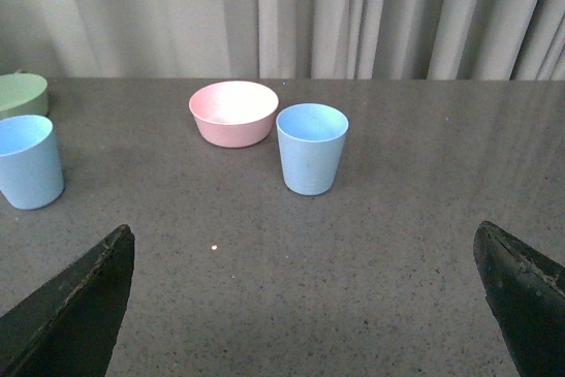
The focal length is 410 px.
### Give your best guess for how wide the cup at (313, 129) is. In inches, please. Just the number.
2.6

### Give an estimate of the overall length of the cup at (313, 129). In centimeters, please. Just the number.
10.6

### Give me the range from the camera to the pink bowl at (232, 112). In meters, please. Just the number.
0.619

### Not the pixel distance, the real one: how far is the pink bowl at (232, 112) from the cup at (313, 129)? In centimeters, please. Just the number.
17.2

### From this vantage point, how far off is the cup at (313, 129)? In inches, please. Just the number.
19.2

